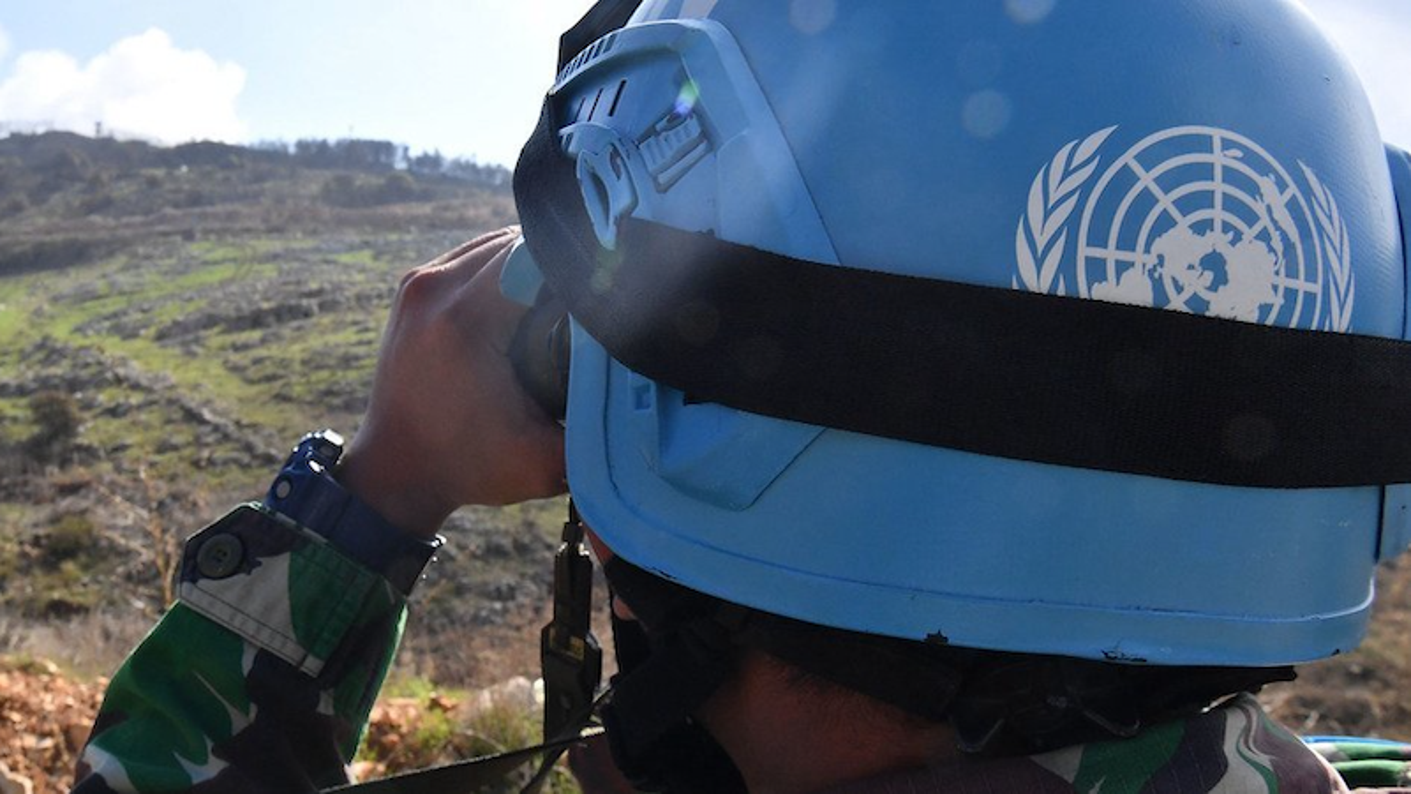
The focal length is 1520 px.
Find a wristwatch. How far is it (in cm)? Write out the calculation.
Location: (346, 514)
Edge pixels: (284, 463), (420, 577)
Span in the image = sqrt((420 - 284)^2 + (577 - 463)^2) = 177 px
Real span: about 6.8 cm
Distance = focal length * real span / span in the image = 1520 * 6.8 / 177 = 58.4 cm
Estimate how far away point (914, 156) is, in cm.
42.5
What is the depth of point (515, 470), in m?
0.56
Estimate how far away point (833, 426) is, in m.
0.42
